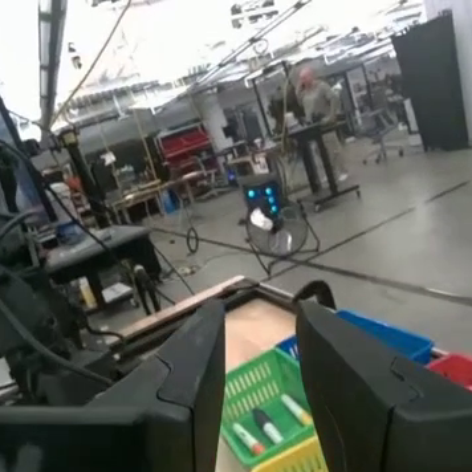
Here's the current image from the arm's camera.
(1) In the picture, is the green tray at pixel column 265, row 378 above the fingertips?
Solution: nope
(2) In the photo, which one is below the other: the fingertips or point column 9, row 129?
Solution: the fingertips
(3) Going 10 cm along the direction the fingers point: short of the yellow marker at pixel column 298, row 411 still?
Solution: yep
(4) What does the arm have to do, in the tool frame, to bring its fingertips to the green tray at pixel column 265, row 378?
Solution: right by 4.6 cm / down by 28.3 cm / forward by 33.2 cm
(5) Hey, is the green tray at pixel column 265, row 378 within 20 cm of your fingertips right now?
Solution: nope
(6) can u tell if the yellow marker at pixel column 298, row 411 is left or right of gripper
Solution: right
